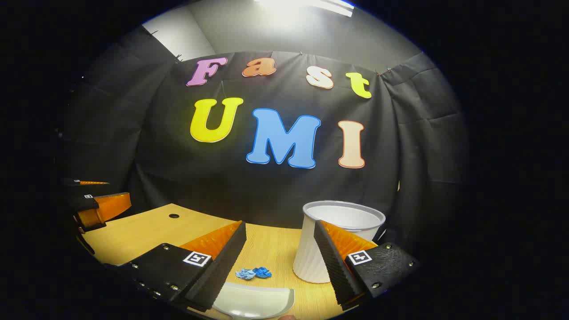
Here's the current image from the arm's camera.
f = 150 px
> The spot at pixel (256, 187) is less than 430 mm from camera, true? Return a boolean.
False
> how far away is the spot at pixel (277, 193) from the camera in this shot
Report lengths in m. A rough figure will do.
0.63
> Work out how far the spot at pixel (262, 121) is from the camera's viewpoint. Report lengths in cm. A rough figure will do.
61
